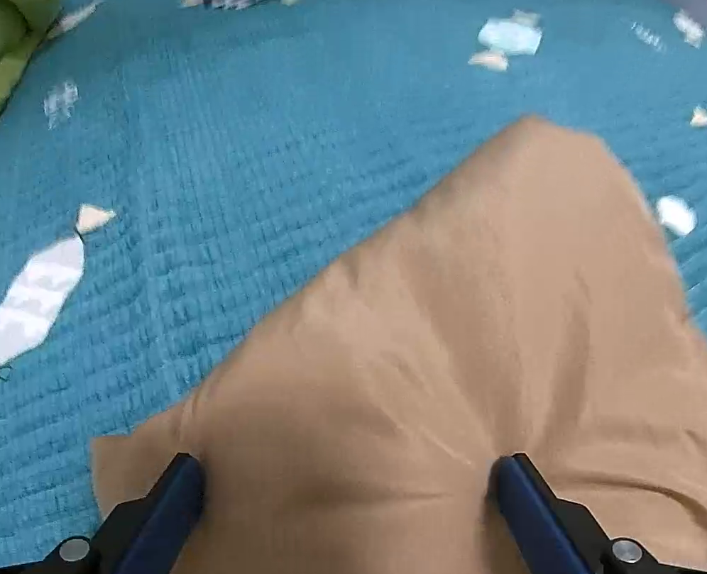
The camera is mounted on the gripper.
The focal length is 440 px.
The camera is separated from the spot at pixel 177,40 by 400 millimetres.
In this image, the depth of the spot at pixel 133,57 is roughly 390 millimetres.
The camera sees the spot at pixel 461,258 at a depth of 139 millimetres.
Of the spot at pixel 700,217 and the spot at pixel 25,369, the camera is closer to the spot at pixel 25,369.
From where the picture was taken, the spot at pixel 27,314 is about 233 millimetres away.
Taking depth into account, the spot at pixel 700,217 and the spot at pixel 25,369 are 503 millimetres apart.
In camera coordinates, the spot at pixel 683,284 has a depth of 237 millimetres.
